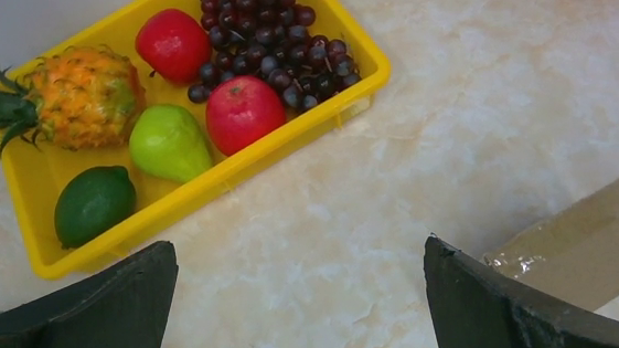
closer_to_gripper the box at (579, 255) vs the yellow tray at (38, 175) = The box
